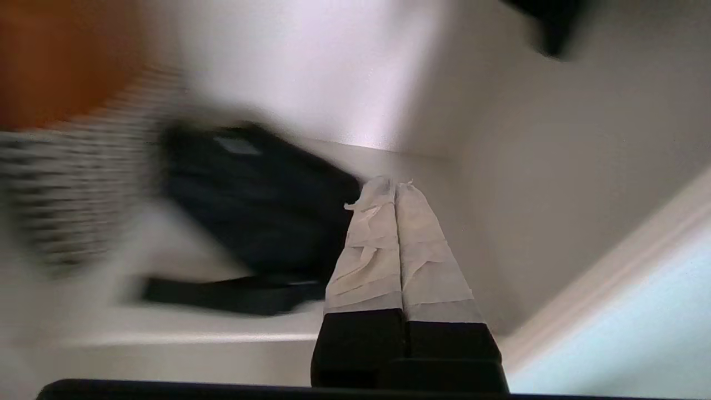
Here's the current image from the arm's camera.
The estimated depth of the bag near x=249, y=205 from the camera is fifty-eight centimetres.
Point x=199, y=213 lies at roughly fifty-eight centimetres from the camera.
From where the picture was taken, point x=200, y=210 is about fifty-eight centimetres away.
